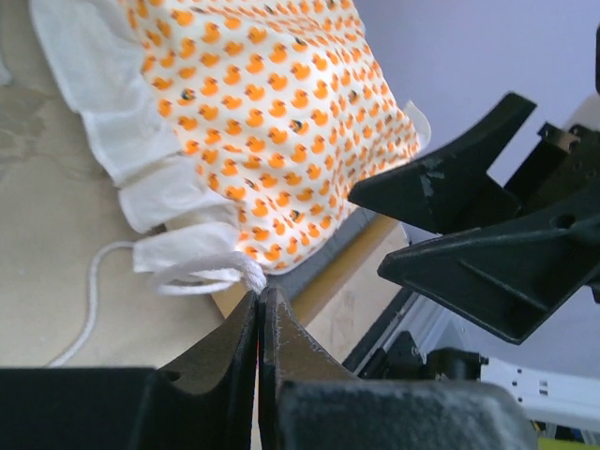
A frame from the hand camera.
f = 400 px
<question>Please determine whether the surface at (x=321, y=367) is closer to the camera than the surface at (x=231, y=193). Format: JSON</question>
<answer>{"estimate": true}</answer>
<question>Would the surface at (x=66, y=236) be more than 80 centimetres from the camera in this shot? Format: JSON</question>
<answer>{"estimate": false}</answer>
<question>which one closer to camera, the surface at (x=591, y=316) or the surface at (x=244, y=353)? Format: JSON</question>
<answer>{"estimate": "surface at (x=244, y=353)"}</answer>
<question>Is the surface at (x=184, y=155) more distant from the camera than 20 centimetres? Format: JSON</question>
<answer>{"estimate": true}</answer>
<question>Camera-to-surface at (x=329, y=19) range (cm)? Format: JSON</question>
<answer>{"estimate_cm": 47.7}</answer>
